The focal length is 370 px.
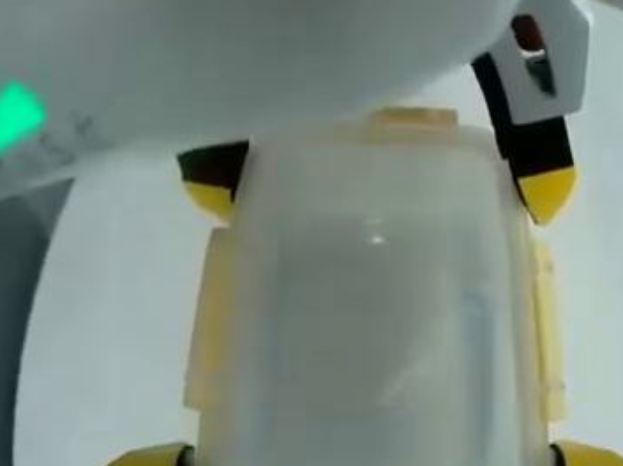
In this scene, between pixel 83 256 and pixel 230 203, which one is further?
pixel 83 256

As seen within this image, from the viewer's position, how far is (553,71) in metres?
0.07

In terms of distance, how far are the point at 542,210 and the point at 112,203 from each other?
263 millimetres

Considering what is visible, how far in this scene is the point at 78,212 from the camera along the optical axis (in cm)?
24.9

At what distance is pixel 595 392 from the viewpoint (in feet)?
0.47

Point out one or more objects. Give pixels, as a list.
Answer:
- container [371,368]

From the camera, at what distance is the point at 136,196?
24.5cm

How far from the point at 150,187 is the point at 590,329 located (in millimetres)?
293

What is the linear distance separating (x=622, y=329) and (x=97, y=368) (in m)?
0.32

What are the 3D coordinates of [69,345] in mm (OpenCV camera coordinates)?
(-162, 67, 200)

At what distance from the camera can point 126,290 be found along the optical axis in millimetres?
211

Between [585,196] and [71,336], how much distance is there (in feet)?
1.16

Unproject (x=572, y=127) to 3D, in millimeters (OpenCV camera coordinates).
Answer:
(197, -89, 230)

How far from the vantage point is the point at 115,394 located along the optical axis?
0.594 ft

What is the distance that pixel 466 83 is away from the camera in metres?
0.26

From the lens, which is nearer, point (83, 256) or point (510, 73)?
point (510, 73)

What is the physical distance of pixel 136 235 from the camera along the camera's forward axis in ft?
0.75

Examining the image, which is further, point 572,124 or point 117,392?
point 572,124
